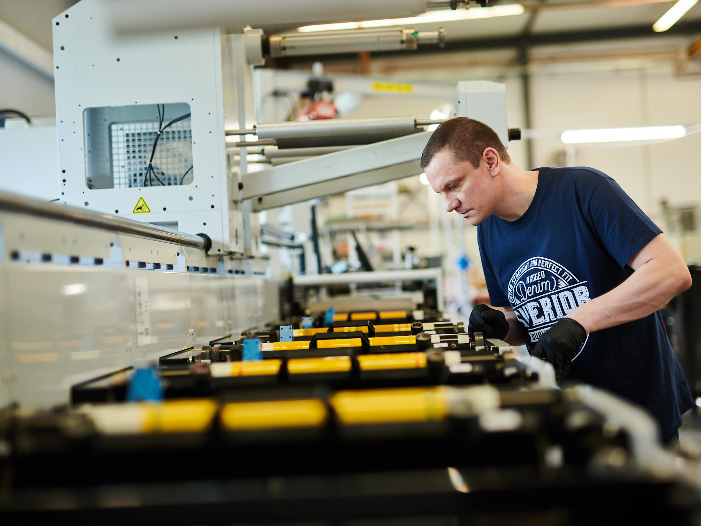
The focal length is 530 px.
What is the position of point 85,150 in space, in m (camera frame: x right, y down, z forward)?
(-0.80, -0.34, 1.63)

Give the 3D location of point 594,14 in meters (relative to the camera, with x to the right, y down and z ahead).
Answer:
(3.44, -3.51, 7.41)

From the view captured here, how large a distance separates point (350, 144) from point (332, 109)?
1207mm

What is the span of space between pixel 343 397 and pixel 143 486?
21cm

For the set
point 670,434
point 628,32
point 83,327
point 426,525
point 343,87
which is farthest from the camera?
point 628,32

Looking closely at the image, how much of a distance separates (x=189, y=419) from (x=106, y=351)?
1.73 feet

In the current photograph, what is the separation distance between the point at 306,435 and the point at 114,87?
1470 millimetres

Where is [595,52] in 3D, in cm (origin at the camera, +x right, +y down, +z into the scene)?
(375, -322, 804)

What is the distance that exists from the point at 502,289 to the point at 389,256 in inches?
209

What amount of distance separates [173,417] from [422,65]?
8379mm

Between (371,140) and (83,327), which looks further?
(371,140)

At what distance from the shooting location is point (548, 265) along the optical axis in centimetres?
138

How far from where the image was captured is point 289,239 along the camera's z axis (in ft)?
10.5

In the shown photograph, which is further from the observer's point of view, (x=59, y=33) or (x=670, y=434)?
(x=59, y=33)

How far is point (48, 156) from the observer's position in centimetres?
191

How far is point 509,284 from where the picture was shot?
4.97 feet

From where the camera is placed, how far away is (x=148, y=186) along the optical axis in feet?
5.41

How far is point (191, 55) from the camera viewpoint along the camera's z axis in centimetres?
162

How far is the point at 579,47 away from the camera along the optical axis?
8.10 m

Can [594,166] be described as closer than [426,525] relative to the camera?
No

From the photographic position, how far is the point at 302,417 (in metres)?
0.52

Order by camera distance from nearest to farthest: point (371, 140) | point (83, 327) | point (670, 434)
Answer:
point (83, 327) < point (670, 434) < point (371, 140)

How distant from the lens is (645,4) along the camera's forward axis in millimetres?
6821
